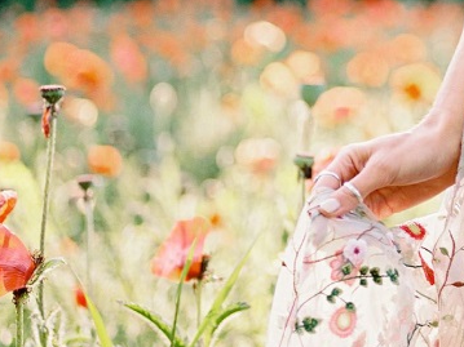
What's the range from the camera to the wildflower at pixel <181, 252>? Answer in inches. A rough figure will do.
Close to 76 inches.
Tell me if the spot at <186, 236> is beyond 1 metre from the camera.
Yes
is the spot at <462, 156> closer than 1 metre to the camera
No
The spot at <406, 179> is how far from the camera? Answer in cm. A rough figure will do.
The camera is 163 centimetres from the spot at <406, 179>.
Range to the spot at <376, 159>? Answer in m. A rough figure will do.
1.62 metres.
